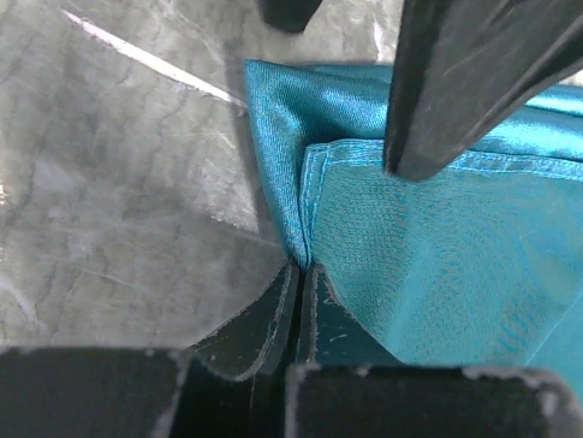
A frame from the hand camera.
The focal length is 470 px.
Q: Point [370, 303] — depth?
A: It's 16.7 cm away.
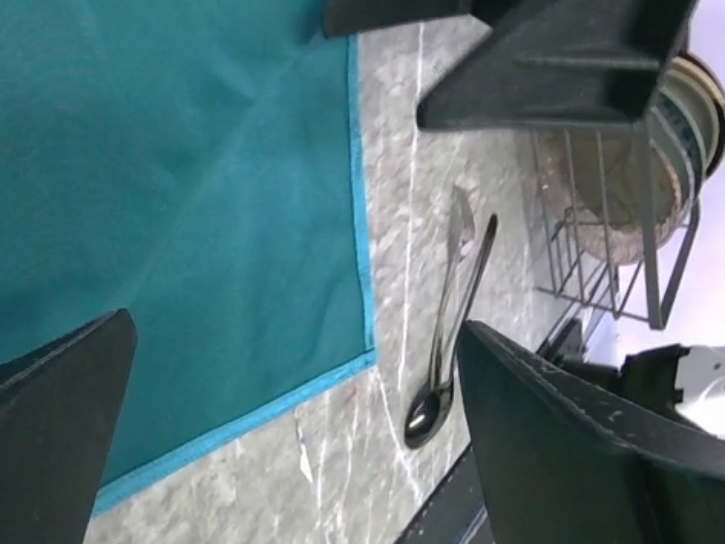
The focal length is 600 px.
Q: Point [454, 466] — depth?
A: It's 49.5 cm away.
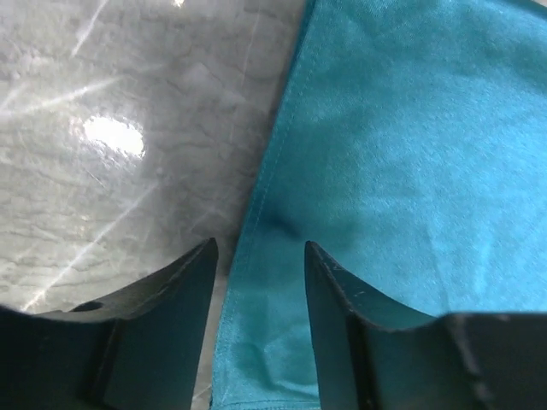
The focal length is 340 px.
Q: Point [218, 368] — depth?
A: It's 19.2 cm away.
